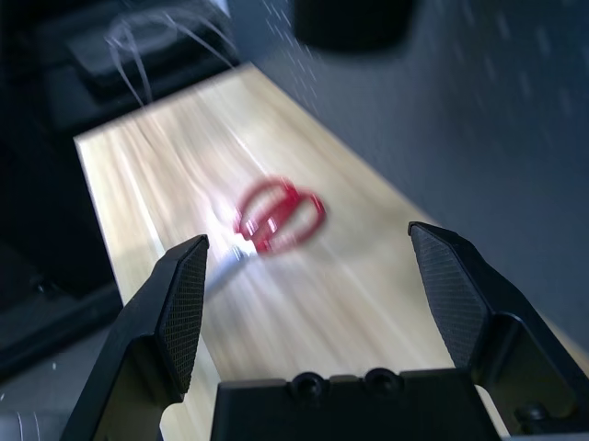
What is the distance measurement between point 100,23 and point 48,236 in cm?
63.5

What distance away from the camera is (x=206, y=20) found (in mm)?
759

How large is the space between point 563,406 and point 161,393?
0.277ft

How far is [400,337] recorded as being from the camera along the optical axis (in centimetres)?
27.2

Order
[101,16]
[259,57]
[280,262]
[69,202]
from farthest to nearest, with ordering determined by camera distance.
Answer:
[101,16]
[69,202]
[259,57]
[280,262]

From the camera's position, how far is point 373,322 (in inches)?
11.08

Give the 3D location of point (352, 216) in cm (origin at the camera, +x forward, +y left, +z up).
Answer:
(34.3, -5.9, 0.3)

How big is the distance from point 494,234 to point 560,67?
0.419 ft

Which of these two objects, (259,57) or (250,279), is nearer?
(250,279)

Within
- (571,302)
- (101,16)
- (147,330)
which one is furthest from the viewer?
(101,16)

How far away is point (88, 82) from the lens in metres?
0.740

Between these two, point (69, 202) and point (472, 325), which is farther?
point (69, 202)

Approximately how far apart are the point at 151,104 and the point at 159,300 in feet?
2.422

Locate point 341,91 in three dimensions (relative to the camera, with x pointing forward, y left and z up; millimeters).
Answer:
(352, -50, 124)

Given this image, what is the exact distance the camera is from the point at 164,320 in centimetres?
8.4

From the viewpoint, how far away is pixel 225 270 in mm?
324

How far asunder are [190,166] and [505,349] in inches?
15.07

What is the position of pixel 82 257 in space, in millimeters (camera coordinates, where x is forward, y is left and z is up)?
(817, 469, -86)

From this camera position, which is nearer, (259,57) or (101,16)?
(259,57)

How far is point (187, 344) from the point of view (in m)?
0.099

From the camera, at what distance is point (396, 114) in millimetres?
296

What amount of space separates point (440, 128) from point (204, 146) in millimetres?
273

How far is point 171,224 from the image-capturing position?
1.205 ft
